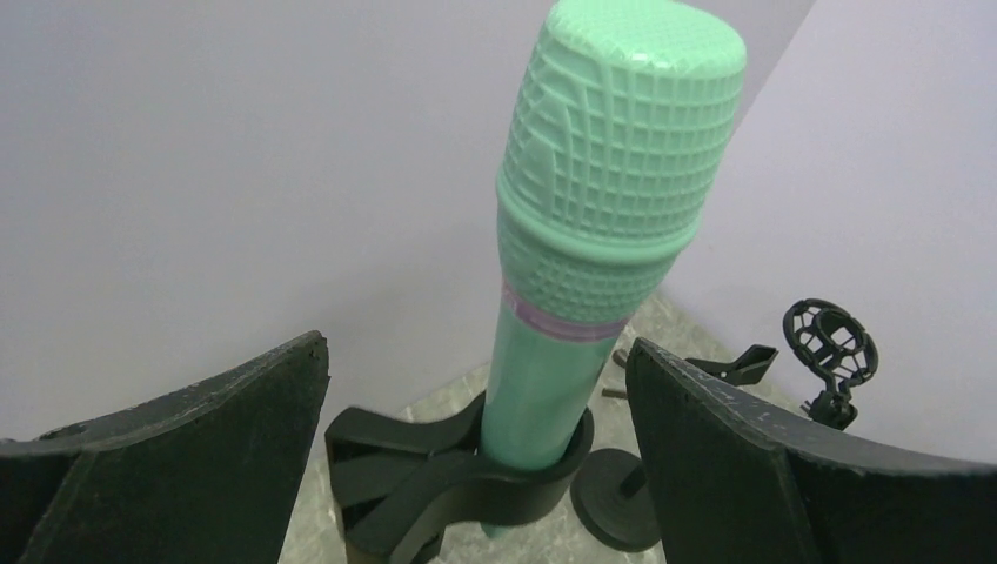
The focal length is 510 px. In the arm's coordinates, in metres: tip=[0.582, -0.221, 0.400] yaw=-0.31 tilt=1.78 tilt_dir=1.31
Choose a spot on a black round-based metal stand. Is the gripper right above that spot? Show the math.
Black round-based metal stand: pixel (610, 498)
Where the gripper would land: (448, 436)
Offset right in the picture ≈ 0.212 m
Offset up in the picture ≈ 0.168 m, ignoring height (the point only appears below the landing spot because of the viewpoint)
Picture right, in the arm's axes = (cos(yaw), sin(yaw)) = (cos(-0.31), sin(-0.31)) = (0.952, -0.305)
Picture up, in the arm's axes = (-sin(yaw), cos(yaw)) = (0.305, 0.952)
Move = offset right × picture right + offset up × picture up = 0.212 × (0.952, -0.305) + 0.168 × (0.305, 0.952) = (0.253, 0.095) m
Target = tip + move = (0.582, -0.221) + (0.253, 0.095) = (0.835, -0.126) m
Distance to move = √(0.253² + 0.095²) = 0.270 m
Lined up (within 0.02 m)? 0.270 ≥ 0.02, so no
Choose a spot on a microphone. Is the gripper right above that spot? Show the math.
Microphone: pixel (628, 99)
Where the gripper would land: (448, 436)
Offset right in the picture ≈ 0.009 m
Offset up in the picture ≈ -0.024 m, ignoring height (the point only appears above the landing spot because of the viewpoint)
Picture right, in the arm's axes = (cos(yaw), sin(yaw)) = (cos(-0.31), sin(-0.31)) = (0.952, -0.305)
Picture up, in the arm's axes = (-sin(yaw), cos(yaw)) = (0.305, 0.952)
Move = offset right × picture right + offset up × picture up = 0.009 × (0.952, -0.305) + (-0.024) × (0.305, 0.952) = (0.001, -0.026) m
Target = tip + move = (0.582, -0.221) + (0.001, -0.026) = (0.583, -0.247) m
Distance to move = √(0.001² + (-0.026)²) = 0.026 m
Lined up (within 0.02 m)? 0.026 ≥ 0.02, so no
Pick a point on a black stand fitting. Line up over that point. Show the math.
Black stand fitting: pixel (413, 481)
Where the gripper would land: (448, 436)
Offset right in the picture ≈ -0.009 m
Offset up in the picture ≈ -0.018 m
Picture right, in the arm's axes = (cos(yaw), sin(yaw)) = (cos(-0.31), sin(-0.31)) = (0.952, -0.305)
Picture up, in the arm's axes = (-sin(yaw), cos(yaw)) = (0.305, 0.952)
Move = offset right × picture right + offset up × picture up = -0.009 × (0.952, -0.305) + (-0.018) × (0.305, 0.952) = (-0.014, -0.014) m
Target = tip + move = (0.582, -0.221) + (-0.014, -0.014) = (0.568, -0.235) m
Distance to move = √((-0.014)² + (-0.014)²) = 0.01980 m
Lined up to begin with (within 0.02 m)? 0.01980 < 0.02, so yes
